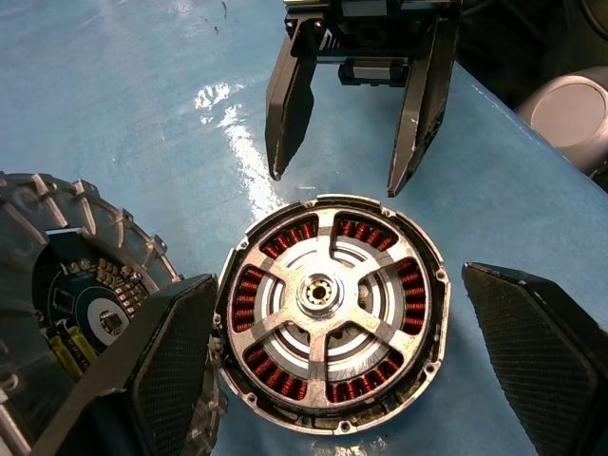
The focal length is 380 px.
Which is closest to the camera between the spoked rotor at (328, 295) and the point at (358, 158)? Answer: the spoked rotor at (328, 295)
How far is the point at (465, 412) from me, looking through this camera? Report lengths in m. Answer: about 0.149 m
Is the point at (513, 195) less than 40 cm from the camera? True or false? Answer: true
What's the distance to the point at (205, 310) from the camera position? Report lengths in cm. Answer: about 9.6 cm
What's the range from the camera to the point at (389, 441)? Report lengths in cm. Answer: about 15.0 cm
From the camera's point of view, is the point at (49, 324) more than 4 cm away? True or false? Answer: true
